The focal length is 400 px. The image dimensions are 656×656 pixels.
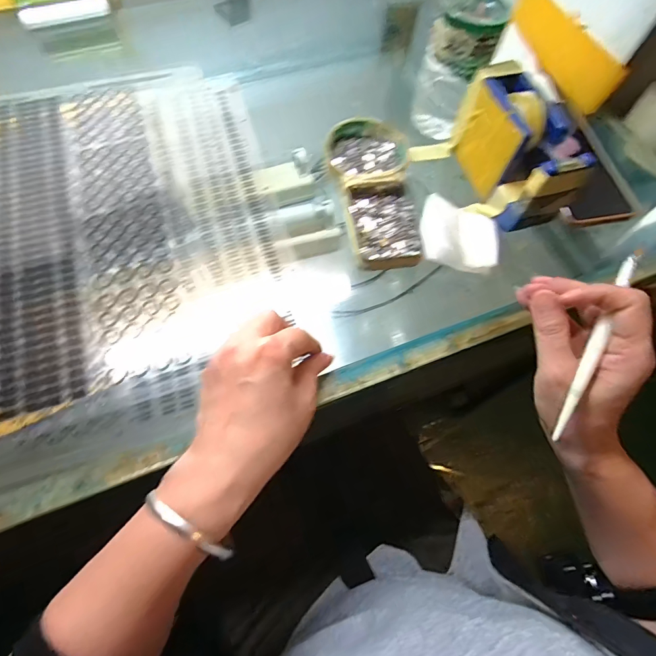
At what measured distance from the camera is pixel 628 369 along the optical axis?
0.245 meters

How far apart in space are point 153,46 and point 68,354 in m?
0.576

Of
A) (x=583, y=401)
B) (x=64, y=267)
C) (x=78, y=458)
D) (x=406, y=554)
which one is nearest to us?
(x=583, y=401)

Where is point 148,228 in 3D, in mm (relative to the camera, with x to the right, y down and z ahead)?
(-164, -91, 361)

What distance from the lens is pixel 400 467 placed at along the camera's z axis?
488mm

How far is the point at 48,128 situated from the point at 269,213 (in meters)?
0.254

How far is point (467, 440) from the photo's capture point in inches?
41.21

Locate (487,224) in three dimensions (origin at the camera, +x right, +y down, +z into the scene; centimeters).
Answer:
(15.2, -9.9, 37.7)

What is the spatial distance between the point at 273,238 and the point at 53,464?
24.5 cm

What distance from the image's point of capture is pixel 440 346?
0.332 metres

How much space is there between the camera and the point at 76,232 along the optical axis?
355mm

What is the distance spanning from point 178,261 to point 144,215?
65mm

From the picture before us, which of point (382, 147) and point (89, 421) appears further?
point (382, 147)

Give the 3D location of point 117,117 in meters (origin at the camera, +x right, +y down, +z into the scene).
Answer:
(-0.224, -0.224, 0.421)

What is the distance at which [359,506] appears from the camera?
43.9 centimetres

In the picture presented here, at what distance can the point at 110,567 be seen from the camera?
0.221 m

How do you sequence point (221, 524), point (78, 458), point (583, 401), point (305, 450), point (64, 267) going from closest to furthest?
1. point (221, 524)
2. point (583, 401)
3. point (78, 458)
4. point (64, 267)
5. point (305, 450)

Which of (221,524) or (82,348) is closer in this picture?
(221,524)

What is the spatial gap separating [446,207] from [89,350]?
1.095 feet

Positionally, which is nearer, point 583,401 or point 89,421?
point 583,401

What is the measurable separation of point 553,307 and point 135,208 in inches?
14.25

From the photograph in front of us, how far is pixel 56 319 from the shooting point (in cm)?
31.8

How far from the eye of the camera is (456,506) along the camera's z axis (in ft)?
1.561
